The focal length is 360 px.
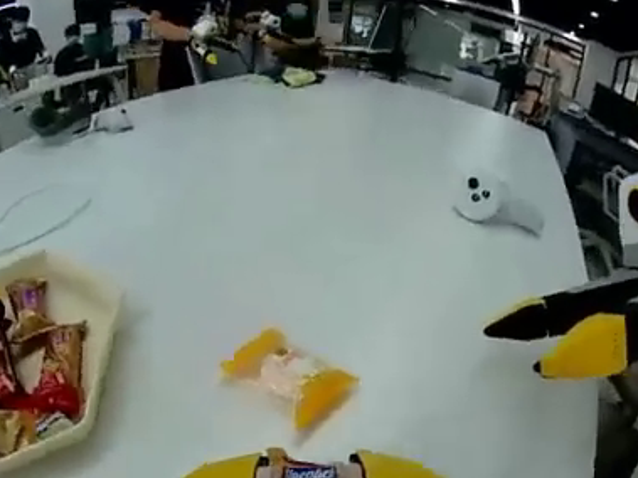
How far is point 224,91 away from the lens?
997 mm

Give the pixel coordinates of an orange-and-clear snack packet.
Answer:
(288, 376)

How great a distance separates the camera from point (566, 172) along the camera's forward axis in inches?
83.55

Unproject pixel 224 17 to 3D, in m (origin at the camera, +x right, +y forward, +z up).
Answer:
(-0.350, 1.183, 0.891)

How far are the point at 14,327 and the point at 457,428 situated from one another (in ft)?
1.06

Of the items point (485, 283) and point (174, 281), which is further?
point (485, 283)

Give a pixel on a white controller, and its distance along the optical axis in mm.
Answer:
(492, 197), 412 mm

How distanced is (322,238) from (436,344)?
0.513ft

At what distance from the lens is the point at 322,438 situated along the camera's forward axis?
0.18m

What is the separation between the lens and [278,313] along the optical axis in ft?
0.86

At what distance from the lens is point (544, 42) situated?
159.71 inches

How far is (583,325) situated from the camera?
0.431ft

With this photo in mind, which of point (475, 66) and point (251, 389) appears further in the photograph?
point (475, 66)

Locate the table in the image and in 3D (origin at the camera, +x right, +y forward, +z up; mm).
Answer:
(255, 180), at (-82, 456, 77)

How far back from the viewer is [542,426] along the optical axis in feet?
0.62

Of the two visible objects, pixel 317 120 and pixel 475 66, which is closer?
pixel 317 120

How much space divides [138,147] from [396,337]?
1.787ft

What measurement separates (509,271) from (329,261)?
19.4cm

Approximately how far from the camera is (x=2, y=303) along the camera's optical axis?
183 millimetres

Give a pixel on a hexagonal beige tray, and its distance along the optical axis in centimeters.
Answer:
[95, 318], 22.9 centimeters

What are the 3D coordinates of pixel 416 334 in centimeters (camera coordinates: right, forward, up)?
(7.5, 25.7, -7.0)
